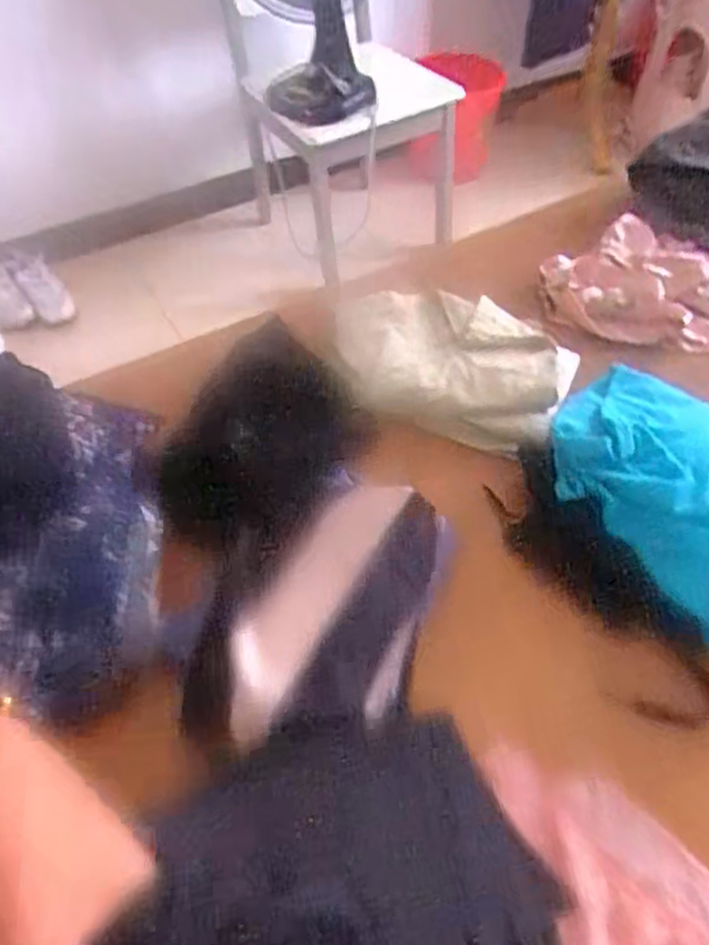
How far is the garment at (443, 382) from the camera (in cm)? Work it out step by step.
Opposite edges: (335, 313), (566, 396)
Actual size ≈ 29.1 cm
Size in the image = √((566 - 335)² + (396 - 313)²) = 245 px
Focal length ≈ 710 px
Distance from the camera = focal length · actual size / size in the image = 710 · 29.1 / 245 = 84.3 cm
